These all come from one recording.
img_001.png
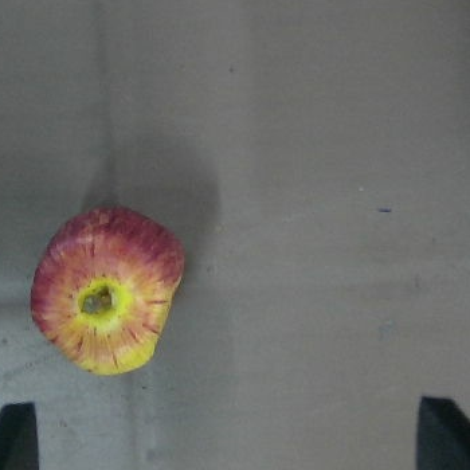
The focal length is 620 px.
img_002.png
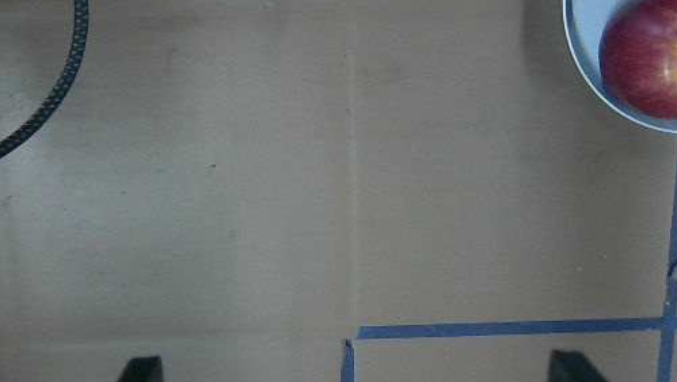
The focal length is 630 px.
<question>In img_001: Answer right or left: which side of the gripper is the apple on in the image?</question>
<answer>left</answer>
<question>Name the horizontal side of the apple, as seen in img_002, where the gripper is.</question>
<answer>left</answer>
